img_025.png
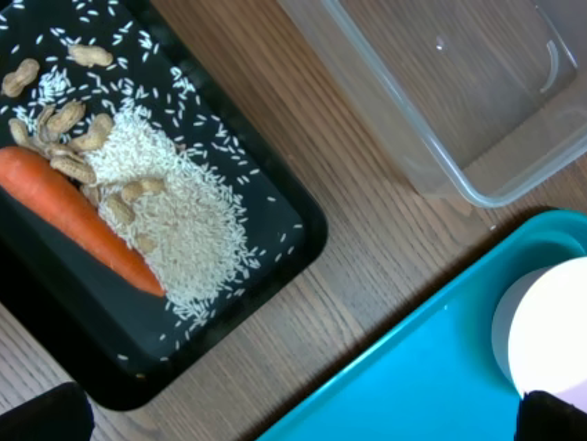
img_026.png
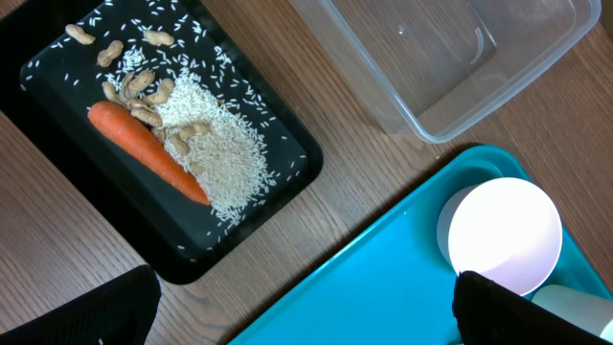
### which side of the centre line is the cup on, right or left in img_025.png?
Right.

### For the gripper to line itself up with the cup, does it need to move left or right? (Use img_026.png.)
Right.

